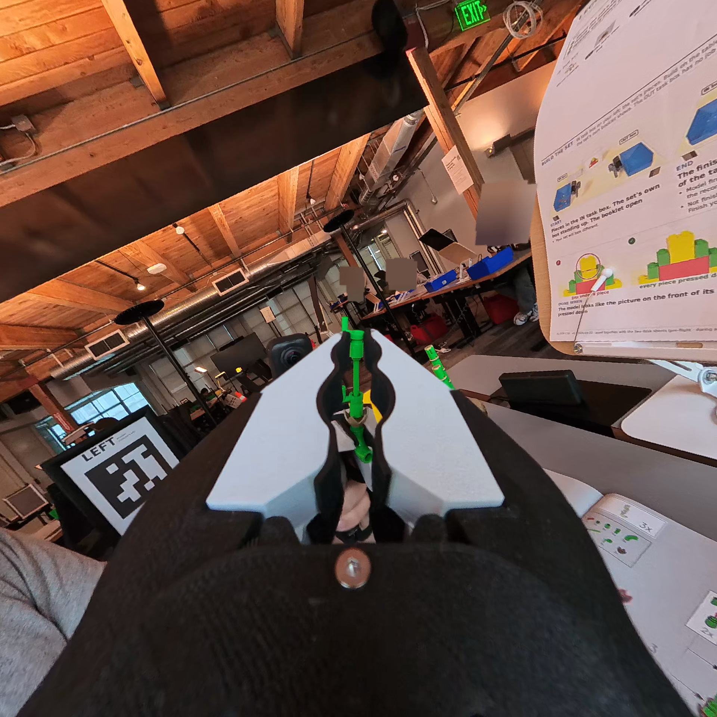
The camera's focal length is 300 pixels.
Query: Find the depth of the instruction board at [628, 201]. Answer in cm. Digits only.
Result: 30.1
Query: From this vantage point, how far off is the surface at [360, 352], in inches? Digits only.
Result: 5.5
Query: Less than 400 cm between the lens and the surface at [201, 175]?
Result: yes
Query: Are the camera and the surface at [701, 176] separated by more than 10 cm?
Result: yes
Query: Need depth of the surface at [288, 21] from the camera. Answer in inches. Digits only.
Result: 97.3
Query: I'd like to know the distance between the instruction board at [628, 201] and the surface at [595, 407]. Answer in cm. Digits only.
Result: 30.2
